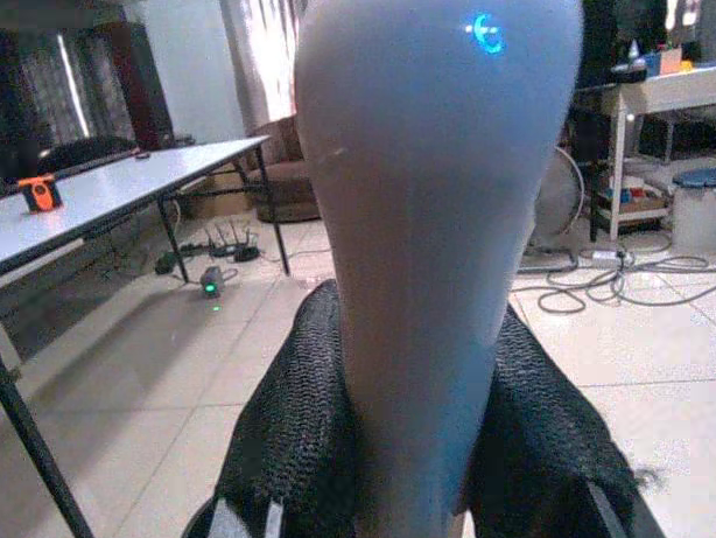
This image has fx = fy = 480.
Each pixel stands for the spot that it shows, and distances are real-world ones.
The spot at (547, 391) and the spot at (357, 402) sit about 2.5 cm from each other.
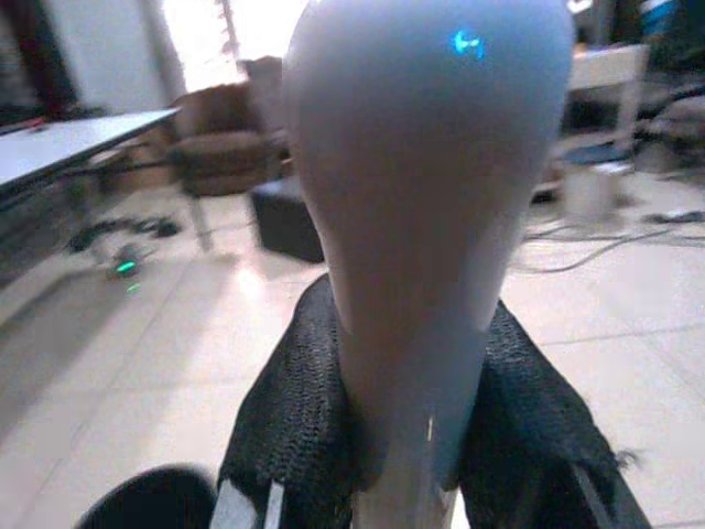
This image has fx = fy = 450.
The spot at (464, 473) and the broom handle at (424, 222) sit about 4.0 cm from each other.
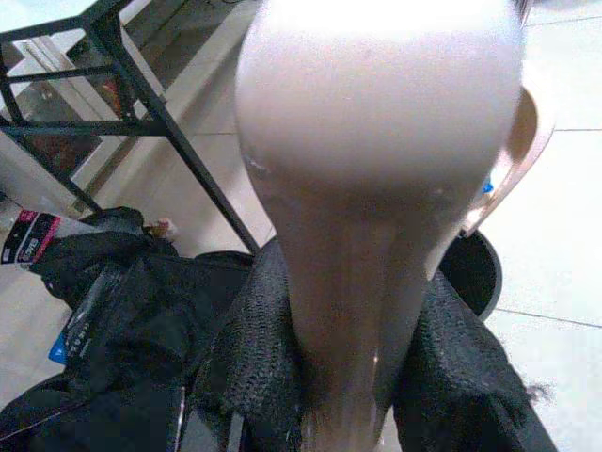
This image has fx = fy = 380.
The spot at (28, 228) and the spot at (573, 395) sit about 113.5 cm from each other.
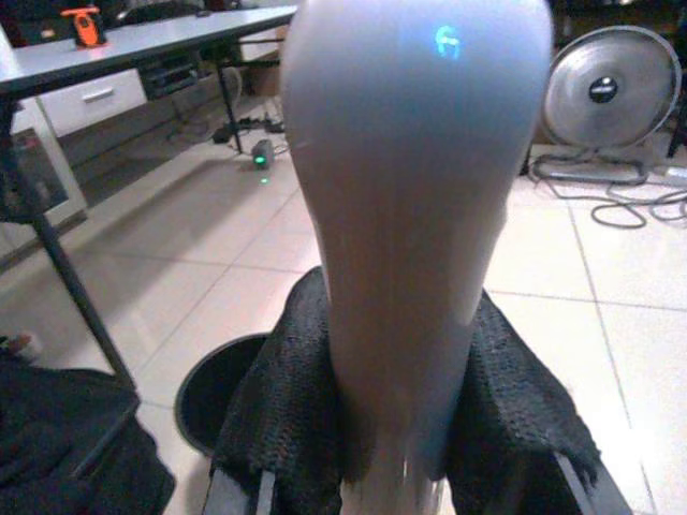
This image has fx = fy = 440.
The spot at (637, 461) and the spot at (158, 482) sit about 83.1 cm from each other.
